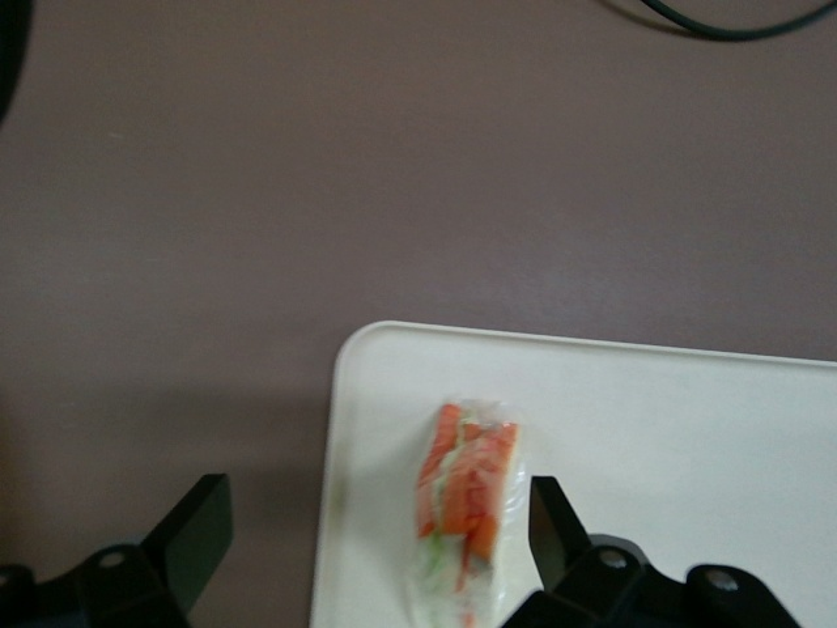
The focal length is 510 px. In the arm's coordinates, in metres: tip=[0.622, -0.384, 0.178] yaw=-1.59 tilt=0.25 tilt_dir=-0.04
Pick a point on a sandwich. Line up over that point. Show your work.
Sandwich: pixel (470, 503)
Where the gripper would land: (401, 422)
Error right in the picture ~ 0.037 m
Error up in the picture ~ -0.030 m
Picture right, in the arm's axes = (cos(yaw), sin(yaw)) = (cos(-1.59), sin(-1.59)) = (-0.019, -1.000)
Picture up, in the arm's axes = (-sin(yaw), cos(yaw)) = (1.000, -0.019)
Move = error right * picture right + error up * picture up = 0.037 * (-0.019, -1.000) + (-0.030) * (1.000, -0.019) = (-0.031, -0.036) m
New position = tip + move = (0.622, -0.384) + (-0.031, -0.036) = (0.591, -0.420) m
Length of the move = sqrt((-0.031)**2 + (-0.036)**2) = 0.048 m
Lined up already (within 0.02 m)? 0.048 >= 0.02, so no
